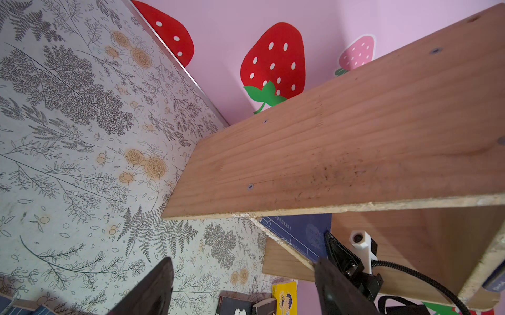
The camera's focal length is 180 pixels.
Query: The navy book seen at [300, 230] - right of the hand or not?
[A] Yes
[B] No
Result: [A]
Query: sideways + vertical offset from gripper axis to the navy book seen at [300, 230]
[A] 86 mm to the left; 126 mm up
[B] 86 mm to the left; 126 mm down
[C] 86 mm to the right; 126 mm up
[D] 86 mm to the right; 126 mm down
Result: [D]
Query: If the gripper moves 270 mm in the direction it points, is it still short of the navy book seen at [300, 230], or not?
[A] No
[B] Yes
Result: [A]
